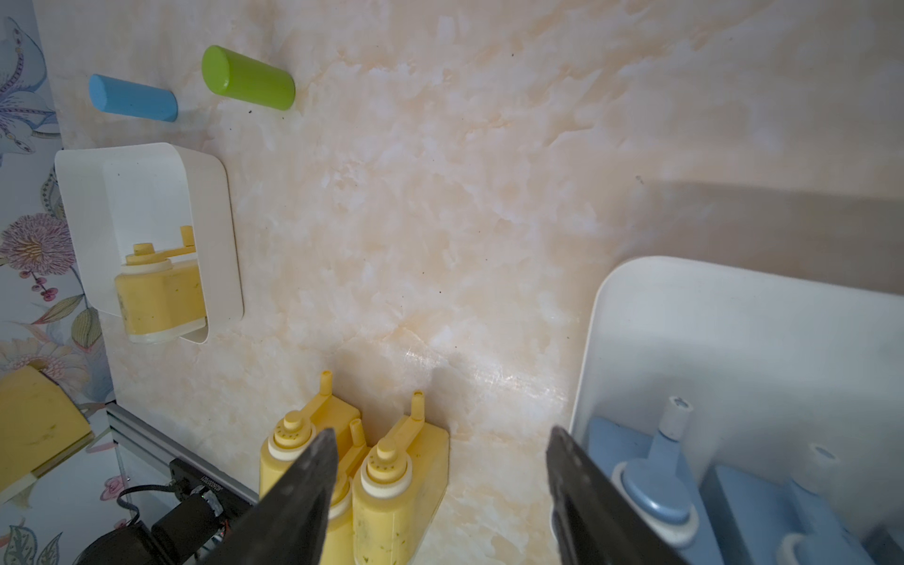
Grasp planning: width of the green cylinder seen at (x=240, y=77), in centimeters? 3.0 cm
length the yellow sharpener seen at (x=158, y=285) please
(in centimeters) 8.7 cm
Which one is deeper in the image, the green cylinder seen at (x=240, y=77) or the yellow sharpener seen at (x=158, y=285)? the yellow sharpener
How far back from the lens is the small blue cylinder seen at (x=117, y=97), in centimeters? 29.1 cm
